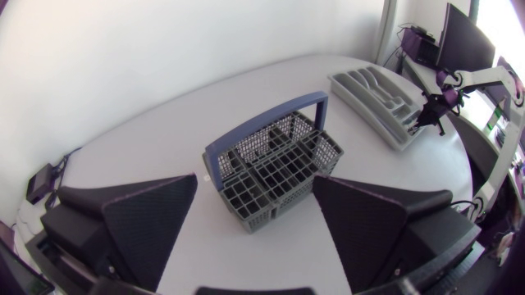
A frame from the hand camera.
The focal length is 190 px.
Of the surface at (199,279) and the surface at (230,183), the surface at (199,279) is lower.
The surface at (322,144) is 119 millimeters above the work surface.
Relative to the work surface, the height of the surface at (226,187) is 119 millimeters.
